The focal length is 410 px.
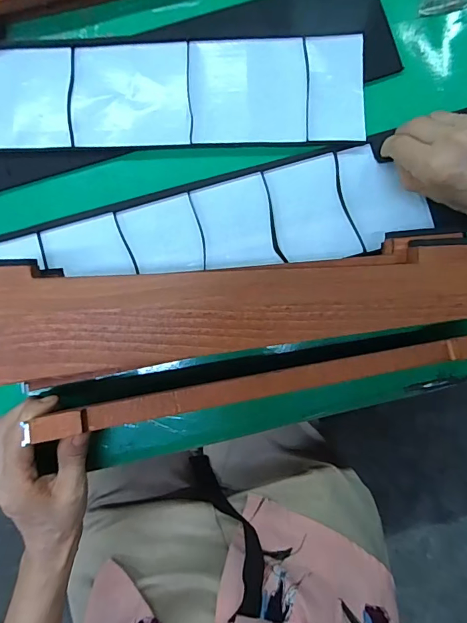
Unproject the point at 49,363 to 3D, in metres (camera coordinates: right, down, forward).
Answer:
(-0.124, 0.034, 0.278)

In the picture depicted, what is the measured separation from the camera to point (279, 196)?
341 millimetres

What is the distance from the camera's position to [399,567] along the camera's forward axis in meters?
1.016

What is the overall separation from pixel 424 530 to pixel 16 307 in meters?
1.100

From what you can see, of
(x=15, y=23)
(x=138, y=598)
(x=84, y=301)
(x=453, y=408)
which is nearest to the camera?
(x=84, y=301)

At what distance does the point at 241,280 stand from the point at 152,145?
0.153 metres

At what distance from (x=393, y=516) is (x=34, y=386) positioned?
0.962m

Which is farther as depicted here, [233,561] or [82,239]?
[233,561]

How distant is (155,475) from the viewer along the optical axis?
48.3 cm

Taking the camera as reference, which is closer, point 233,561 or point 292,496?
point 233,561

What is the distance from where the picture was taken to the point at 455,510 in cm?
104.7

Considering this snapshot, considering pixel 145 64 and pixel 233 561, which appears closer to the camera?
pixel 145 64

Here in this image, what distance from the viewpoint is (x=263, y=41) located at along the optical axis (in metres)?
0.332

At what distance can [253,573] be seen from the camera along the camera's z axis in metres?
0.374

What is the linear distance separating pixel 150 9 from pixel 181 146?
0.134m

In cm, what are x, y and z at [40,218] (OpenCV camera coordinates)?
(-16.3, -7.9, 33.8)

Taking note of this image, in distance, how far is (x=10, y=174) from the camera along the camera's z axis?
1.097 ft

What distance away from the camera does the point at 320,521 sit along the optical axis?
42.9 centimetres

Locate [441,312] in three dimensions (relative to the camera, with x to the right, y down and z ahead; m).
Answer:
(0.144, 0.000, 0.288)

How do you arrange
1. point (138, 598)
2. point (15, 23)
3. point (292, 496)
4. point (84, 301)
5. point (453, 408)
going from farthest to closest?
point (453, 408) → point (292, 496) → point (138, 598) → point (15, 23) → point (84, 301)

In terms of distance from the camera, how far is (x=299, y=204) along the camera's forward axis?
13.50 inches

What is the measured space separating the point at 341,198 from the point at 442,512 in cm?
99.4

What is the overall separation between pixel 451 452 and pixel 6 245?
3.569ft
